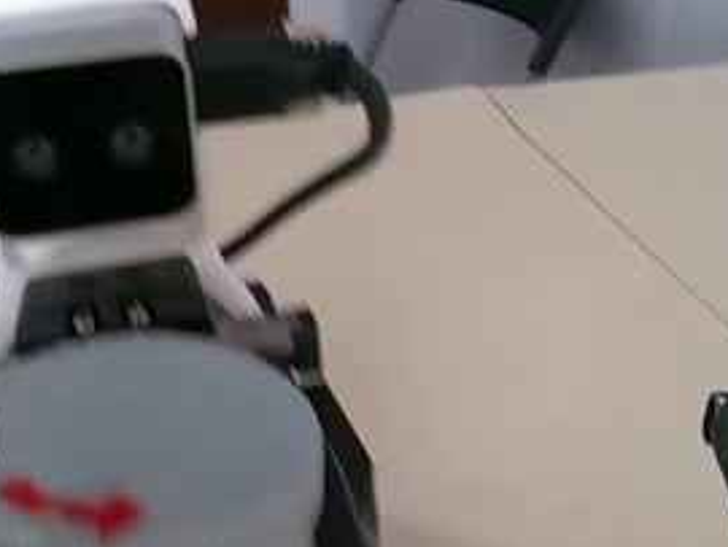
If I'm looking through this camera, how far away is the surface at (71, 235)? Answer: About 8.1 in.
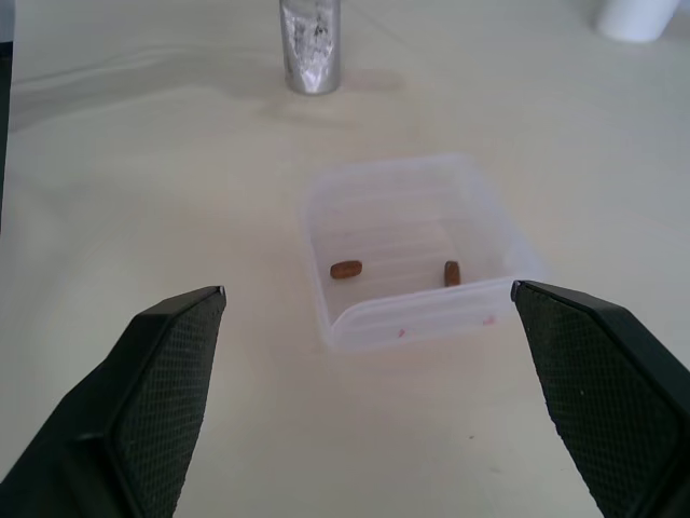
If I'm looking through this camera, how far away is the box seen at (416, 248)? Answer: About 10.5 in.
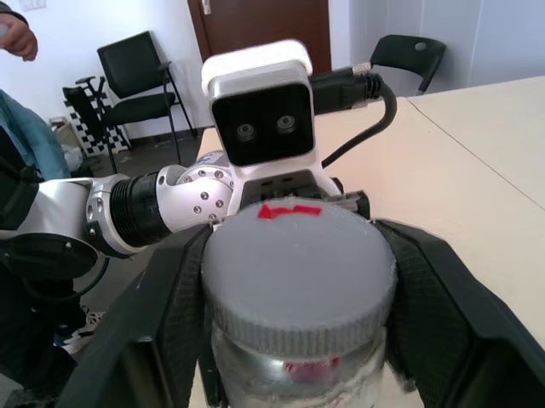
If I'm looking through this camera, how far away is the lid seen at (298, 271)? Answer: About 3.0 in.
